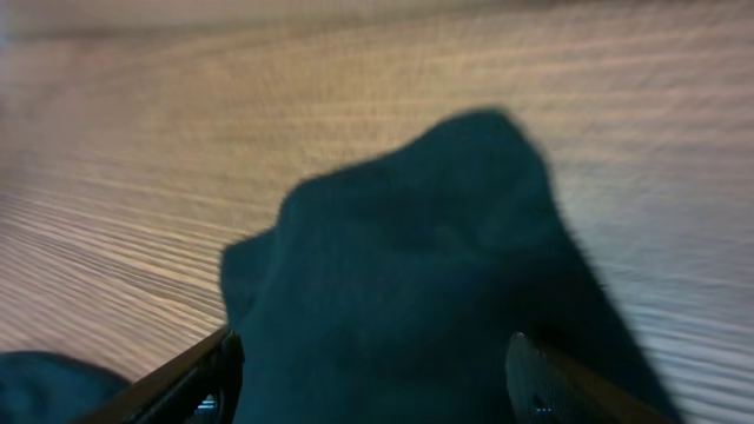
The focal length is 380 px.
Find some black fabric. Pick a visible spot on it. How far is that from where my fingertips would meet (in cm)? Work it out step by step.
Where the fingertips would meet: at (372, 351), depth ≈ 9.5 cm
Black fabric: at (417, 260), depth ≈ 15.4 cm
Forward = object depth - fingertip depth = 15.4 - 9.5 = 5.9 cm
Right of the fingertips ≈ 1.8 cm
Down from the fingertips ≈ -1.5 cm
Distance = √(forward² + right² + down²) = √(5.9² + 1.8² + (-1.5)²) = 6.3 cm
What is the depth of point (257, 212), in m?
0.194
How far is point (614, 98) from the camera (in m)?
0.147
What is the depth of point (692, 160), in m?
0.130
